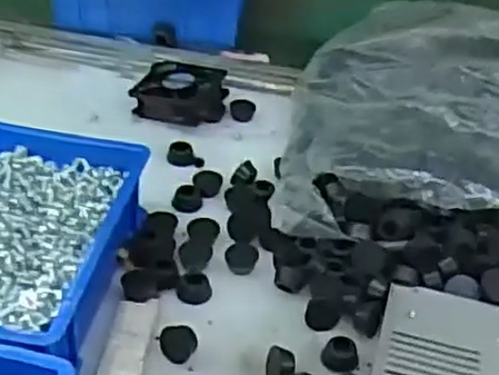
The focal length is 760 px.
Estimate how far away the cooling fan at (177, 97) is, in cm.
70.9
